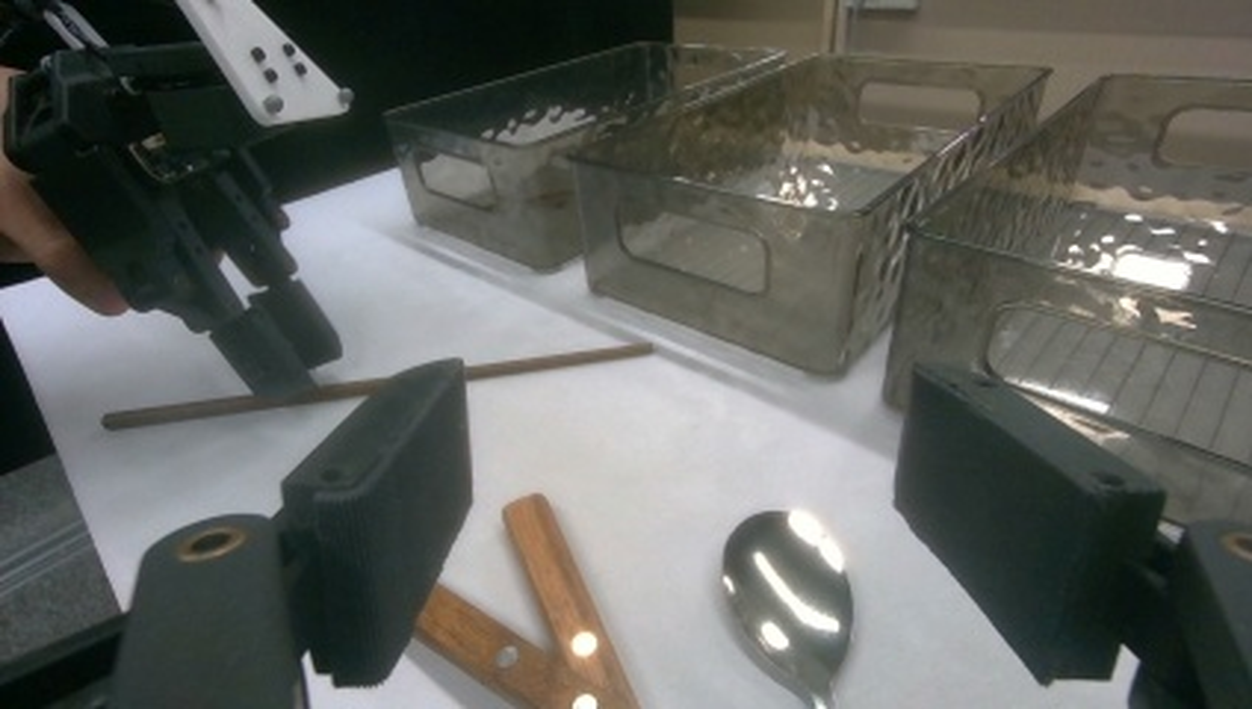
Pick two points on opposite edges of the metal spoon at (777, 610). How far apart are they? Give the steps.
True span ~ 3.4 cm
Edge pixels: (730, 610), (851, 610)
Span in pixels = 851 - 730 = 121 px
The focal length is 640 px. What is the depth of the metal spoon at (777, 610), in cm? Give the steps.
Depth = focal length * true span / span in pixels = 640 * 3.4 / 121 = 18.0 cm
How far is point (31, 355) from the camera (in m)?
0.348
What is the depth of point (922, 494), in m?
0.094
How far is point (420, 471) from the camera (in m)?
0.080
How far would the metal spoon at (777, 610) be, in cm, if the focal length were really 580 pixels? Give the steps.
Depth = focal length * true span / span in pixels = 580 * 3.4 / 121 = 16.3 cm
